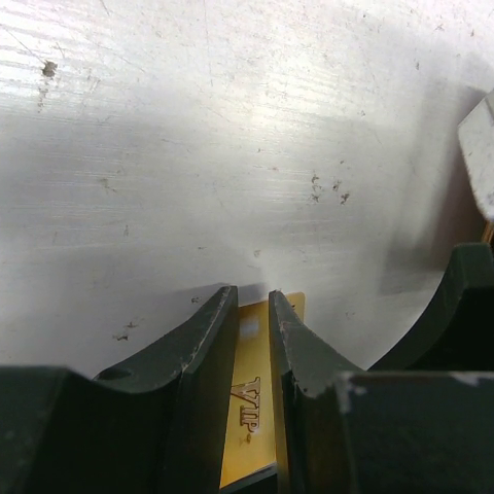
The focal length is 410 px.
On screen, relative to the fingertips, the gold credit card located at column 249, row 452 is lower.
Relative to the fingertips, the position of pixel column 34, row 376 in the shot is lower.
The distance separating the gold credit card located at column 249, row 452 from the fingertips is 3 in.
